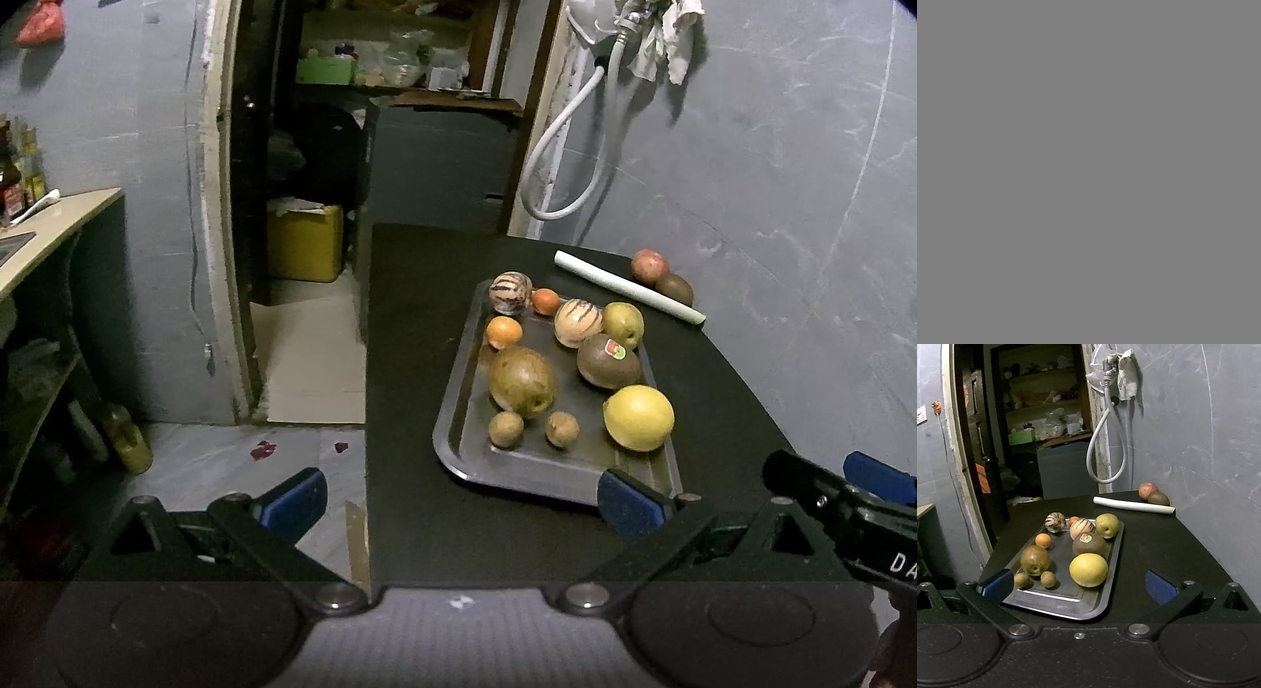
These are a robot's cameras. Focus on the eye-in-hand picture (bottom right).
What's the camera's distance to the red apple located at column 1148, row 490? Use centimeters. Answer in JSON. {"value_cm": 61.2}
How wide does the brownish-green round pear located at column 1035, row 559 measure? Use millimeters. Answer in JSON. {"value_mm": 57}
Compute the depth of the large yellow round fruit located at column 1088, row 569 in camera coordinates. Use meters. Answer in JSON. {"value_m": 0.314}
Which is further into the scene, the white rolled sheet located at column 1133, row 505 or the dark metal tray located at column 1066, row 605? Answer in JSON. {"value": "white rolled sheet"}
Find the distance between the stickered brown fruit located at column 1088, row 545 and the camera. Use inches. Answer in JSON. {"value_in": 15.3}
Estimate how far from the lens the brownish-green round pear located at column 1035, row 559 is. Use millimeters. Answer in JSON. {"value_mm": 353}
